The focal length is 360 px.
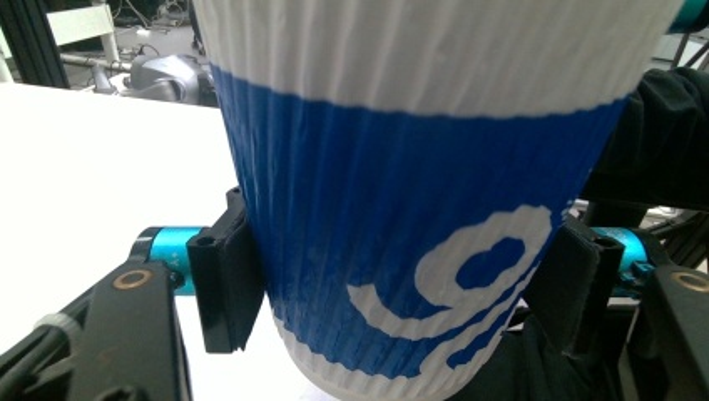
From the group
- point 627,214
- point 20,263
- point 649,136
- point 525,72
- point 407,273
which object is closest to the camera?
point 525,72

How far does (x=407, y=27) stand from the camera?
4.1 cm

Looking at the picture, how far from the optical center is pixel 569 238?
0.08m

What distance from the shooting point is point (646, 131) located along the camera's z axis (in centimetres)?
28.5

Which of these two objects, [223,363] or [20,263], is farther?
[20,263]

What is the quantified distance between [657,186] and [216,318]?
1.227 feet

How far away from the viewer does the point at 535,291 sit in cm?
8.9

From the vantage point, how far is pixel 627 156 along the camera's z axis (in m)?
0.29

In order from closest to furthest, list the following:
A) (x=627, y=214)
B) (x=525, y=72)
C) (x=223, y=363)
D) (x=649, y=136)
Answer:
(x=525, y=72)
(x=223, y=363)
(x=649, y=136)
(x=627, y=214)

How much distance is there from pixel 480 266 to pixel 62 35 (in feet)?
8.43

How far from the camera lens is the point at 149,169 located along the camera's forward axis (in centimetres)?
37.0

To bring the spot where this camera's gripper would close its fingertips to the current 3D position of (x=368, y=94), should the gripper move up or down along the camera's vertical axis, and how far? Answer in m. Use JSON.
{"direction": "up", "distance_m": 0.021}

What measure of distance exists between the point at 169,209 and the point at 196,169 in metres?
0.07

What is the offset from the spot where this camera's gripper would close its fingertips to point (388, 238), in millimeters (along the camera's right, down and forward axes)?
(-4, -1, -53)

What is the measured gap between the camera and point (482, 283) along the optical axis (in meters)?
0.07

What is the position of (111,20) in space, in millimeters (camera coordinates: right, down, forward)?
(-1533, -1131, 2264)

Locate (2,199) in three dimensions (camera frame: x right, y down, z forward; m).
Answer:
(-0.298, -0.001, 0.305)

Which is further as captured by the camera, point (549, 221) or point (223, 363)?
point (223, 363)

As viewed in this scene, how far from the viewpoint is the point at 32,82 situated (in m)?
1.07

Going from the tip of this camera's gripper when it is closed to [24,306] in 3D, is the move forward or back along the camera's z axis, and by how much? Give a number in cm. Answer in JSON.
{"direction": "forward", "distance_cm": 11.4}

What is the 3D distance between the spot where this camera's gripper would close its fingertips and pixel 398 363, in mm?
44

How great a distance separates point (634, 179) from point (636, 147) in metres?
0.04

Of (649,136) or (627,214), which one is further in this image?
(627,214)

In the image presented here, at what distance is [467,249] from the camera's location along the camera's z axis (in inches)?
2.43

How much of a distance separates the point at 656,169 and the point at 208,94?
1.96 meters

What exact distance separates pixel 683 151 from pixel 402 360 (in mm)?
336

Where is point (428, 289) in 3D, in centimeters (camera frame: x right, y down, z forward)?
(1.4, 1.7, 6.7)
